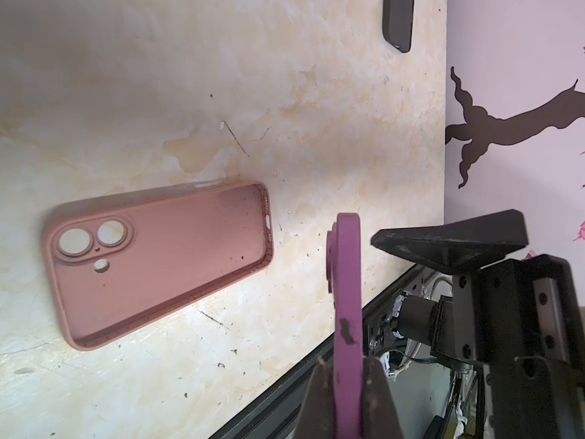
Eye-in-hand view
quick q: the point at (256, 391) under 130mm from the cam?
no

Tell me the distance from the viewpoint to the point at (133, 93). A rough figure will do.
212mm

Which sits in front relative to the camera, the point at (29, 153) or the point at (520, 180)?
the point at (29, 153)

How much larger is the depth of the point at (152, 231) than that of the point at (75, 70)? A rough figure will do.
38mm

